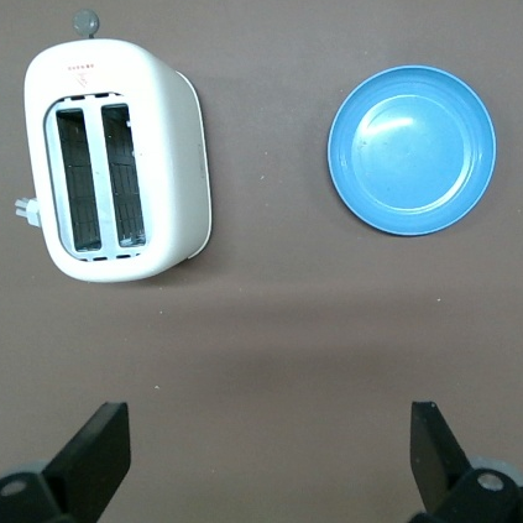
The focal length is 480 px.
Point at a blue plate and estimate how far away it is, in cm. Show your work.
Position in the image: (412, 140)
Edges: (411, 66), (411, 235)
Size in pixels = 235 - 66 = 169 px
Real size ~ 19.9 cm
Depth = focal length * real size / size in pixels = 480 * 19.9 / 169 = 56.5 cm
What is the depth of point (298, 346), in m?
0.614
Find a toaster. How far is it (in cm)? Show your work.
Position in the image: (120, 207)
Edges: (113, 40), (113, 281)
Size in pixels = 281 - 40 = 241 px
Real size ~ 21.6 cm
Depth = focal length * real size / size in pixels = 480 * 21.6 / 241 = 43.0 cm
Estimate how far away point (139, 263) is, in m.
0.437
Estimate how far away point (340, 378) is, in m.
0.619
